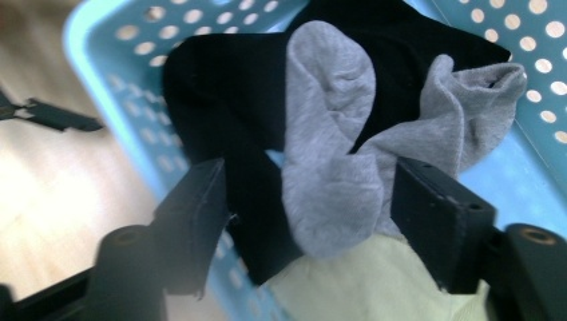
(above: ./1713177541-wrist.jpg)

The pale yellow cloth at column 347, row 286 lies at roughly 0.189 meters from the camera.
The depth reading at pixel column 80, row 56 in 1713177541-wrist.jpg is 0.119 meters.
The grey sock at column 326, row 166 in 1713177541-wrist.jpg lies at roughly 0.165 meters from the camera.
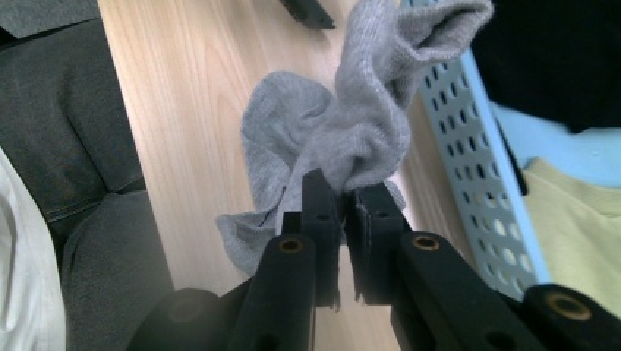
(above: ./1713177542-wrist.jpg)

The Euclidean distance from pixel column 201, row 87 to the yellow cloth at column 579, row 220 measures 0.266 meters.
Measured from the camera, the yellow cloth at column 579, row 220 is 0.200 meters away.
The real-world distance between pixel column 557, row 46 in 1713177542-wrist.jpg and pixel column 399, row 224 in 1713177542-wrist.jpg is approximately 0.212 meters.
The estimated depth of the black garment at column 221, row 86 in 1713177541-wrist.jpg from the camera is 0.191 meters.
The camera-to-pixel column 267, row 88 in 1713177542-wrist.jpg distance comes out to 0.204 meters.
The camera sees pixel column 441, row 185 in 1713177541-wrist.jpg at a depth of 0.079 meters.
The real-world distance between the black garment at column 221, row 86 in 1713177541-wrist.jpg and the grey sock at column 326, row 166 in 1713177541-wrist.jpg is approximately 0.088 meters.
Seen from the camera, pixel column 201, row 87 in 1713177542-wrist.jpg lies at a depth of 0.226 meters.
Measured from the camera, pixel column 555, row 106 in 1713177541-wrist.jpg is 0.175 meters away.
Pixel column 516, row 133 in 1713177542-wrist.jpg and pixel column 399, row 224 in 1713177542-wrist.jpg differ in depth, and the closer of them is pixel column 399, row 224 in 1713177542-wrist.jpg.
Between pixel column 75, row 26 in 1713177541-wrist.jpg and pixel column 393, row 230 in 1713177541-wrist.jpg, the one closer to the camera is pixel column 75, row 26 in 1713177541-wrist.jpg.
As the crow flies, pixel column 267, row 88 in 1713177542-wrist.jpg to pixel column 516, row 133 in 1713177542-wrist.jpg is 0.169 meters.
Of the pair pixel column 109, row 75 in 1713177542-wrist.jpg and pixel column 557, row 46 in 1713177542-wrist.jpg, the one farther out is pixel column 109, row 75 in 1713177542-wrist.jpg.
